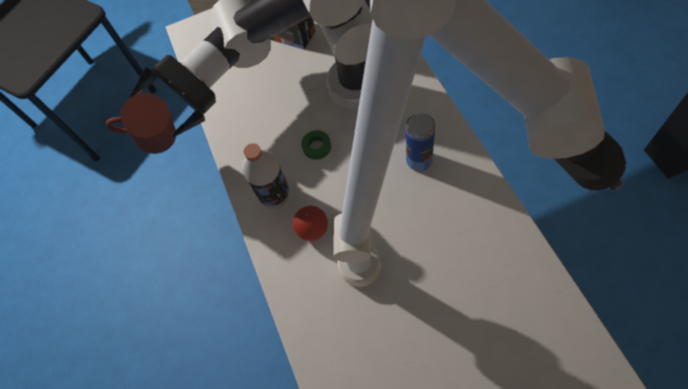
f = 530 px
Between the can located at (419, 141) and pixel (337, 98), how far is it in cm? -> roughly 25.5 cm
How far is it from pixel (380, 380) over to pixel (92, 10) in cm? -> roughly 170.4 cm
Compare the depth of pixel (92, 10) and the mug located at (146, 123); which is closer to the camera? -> the mug located at (146, 123)
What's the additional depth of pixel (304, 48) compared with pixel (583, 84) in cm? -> roughly 79.8 cm
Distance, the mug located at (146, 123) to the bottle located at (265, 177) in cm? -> roughly 23.8 cm
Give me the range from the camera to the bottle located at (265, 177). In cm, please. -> roughly 95.0 cm
